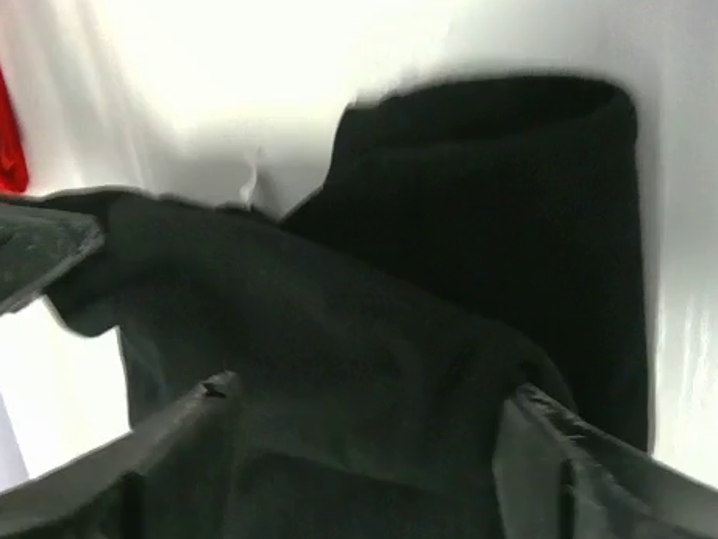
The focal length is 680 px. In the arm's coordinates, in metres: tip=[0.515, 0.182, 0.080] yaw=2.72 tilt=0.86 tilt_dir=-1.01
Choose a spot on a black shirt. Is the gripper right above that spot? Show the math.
Black shirt: pixel (511, 200)
Going straight down, the gripper lands at: (467, 317)
Error right in the picture: about 0.003 m
Error up in the picture: about 0.029 m
Picture right, in the arm's axes = (cos(yaw), sin(yaw)) = (cos(2.72), sin(2.72)) = (-0.912, 0.409)
Picture up, in the arm's axes = (-sin(yaw), cos(yaw)) = (-0.409, -0.912)
Move = error right * picture right + error up * picture up = 0.003 * (-0.912, 0.409) + 0.029 * (-0.409, -0.912) = (-0.015, -0.025) m
Target = tip + move = (0.515, 0.182) + (-0.015, -0.025) = (0.500, 0.157) m
Distance to move = sqrt((-0.015)^2 + (-0.025)^2) = 0.029 m
Lined up (within 0.02 m)? 0.029 >= 0.02, so no
